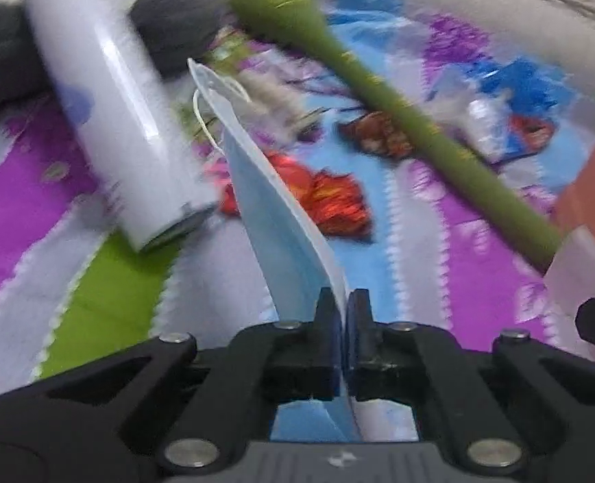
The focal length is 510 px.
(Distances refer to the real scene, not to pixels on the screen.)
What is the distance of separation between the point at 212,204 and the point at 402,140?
217mm

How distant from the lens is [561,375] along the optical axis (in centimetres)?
8.1

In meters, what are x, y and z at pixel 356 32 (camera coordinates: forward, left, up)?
(0.556, -0.066, 0.240)

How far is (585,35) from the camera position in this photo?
2.025 ft

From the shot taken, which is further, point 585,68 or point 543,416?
point 585,68

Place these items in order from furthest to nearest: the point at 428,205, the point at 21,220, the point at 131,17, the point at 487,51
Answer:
1. the point at 487,51
2. the point at 428,205
3. the point at 131,17
4. the point at 21,220

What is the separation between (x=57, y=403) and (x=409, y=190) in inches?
14.52

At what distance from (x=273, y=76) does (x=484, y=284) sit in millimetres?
270

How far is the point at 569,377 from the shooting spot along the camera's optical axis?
8.0 centimetres

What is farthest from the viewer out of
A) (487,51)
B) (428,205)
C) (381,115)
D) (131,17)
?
(487,51)

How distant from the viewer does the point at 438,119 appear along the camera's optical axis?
47.2 centimetres

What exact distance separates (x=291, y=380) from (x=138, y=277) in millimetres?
215

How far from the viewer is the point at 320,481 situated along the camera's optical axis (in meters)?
0.057

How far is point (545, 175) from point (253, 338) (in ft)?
1.528

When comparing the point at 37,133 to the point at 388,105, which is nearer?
the point at 37,133

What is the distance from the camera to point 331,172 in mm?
375

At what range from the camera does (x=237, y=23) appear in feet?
1.741

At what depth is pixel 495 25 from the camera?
0.592m

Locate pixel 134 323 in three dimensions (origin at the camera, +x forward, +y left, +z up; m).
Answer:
(0.266, 0.088, -0.045)

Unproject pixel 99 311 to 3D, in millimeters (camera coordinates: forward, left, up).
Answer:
(263, 107, -40)

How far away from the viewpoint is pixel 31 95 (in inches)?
14.42

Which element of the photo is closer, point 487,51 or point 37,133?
point 37,133
